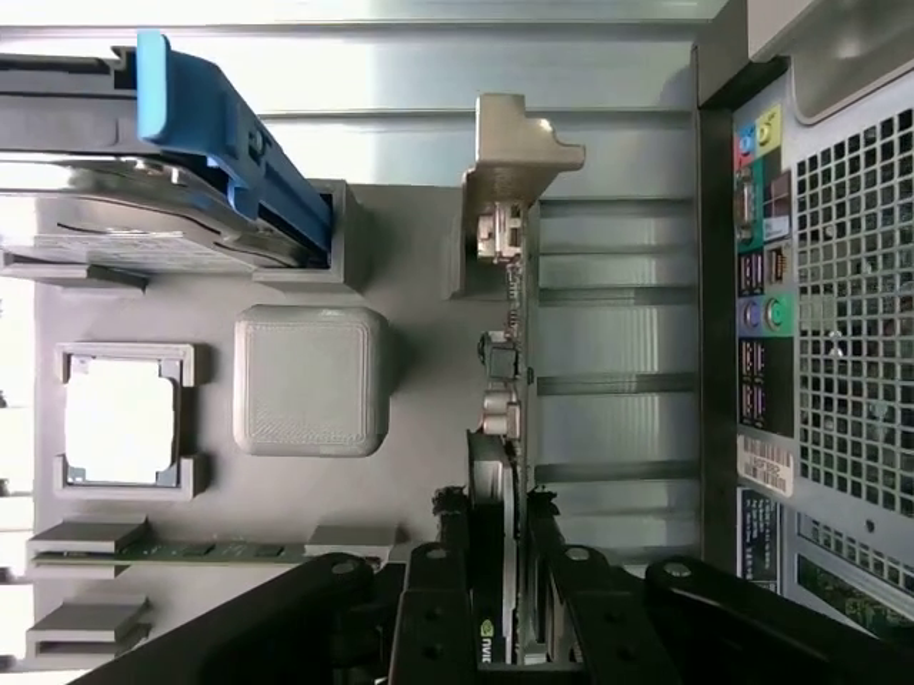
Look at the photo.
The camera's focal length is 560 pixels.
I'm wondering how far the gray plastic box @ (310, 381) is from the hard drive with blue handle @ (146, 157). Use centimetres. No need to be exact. Just about 5 cm.
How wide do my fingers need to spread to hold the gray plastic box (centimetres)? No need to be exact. I'd put it at 3 cm.
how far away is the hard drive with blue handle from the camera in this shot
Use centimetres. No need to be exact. 10 cm from the camera.
